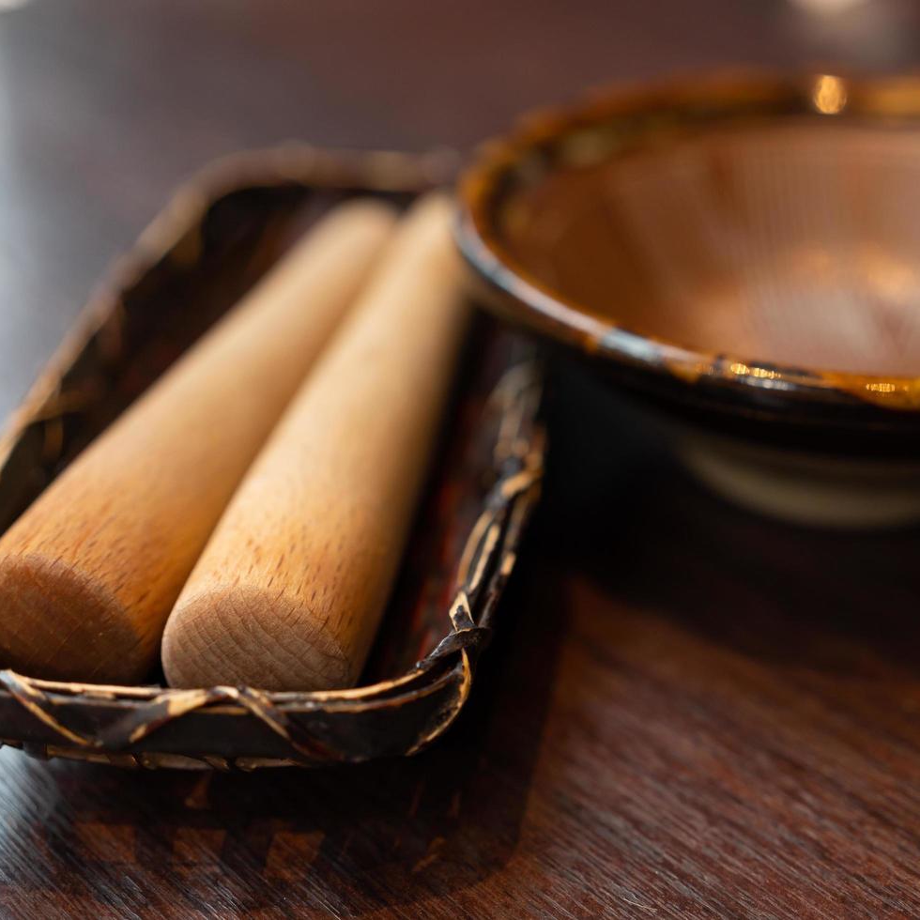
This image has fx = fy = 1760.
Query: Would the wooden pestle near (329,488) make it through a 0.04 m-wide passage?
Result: yes
